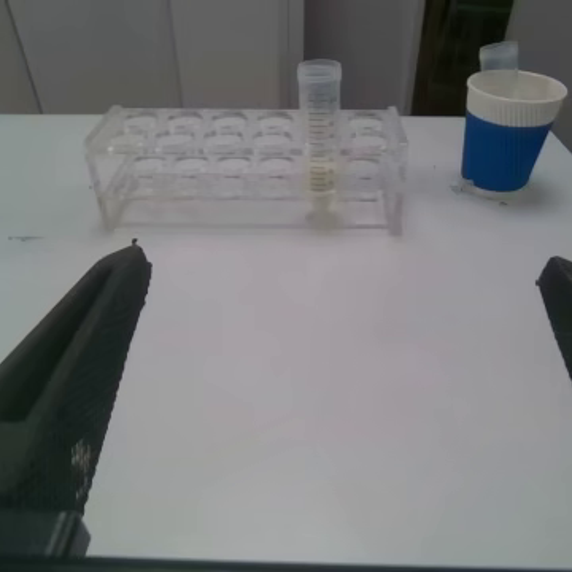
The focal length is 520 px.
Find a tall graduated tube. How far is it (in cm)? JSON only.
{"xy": [316, 70], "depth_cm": 35.8}
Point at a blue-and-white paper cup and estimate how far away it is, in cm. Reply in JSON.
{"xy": [498, 116], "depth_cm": 40.7}
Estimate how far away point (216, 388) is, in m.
0.29
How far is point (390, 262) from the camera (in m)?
0.38
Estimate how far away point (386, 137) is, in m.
0.39
